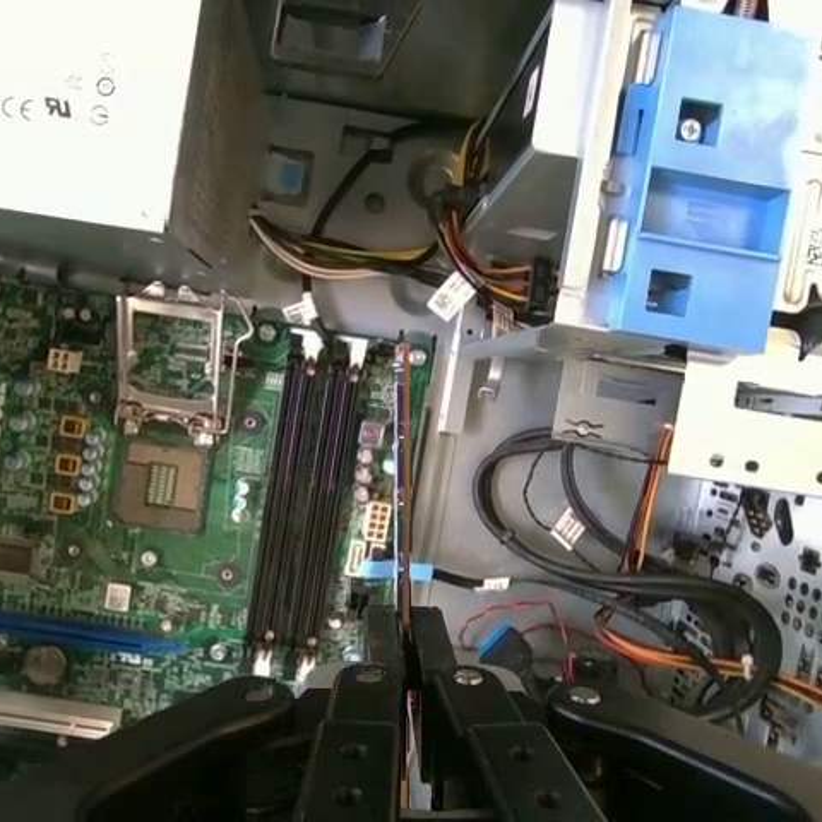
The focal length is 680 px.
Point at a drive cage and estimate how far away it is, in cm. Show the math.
Position in the image: (768, 430)
Edges: (774, 488), (799, 347)
Apparent size = sqrt((799 - 774)**2 + (488 - 347)**2) = 143 px
Actual size ~ 3.9 cm
Depth = focal length * actual size / apparent size = 680 * 3.9 / 143 = 18.5 cm
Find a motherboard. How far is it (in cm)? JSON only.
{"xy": [16, 516], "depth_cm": 32.7}
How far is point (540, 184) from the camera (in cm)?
20.5
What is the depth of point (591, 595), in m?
0.313
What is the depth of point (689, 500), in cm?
35.0
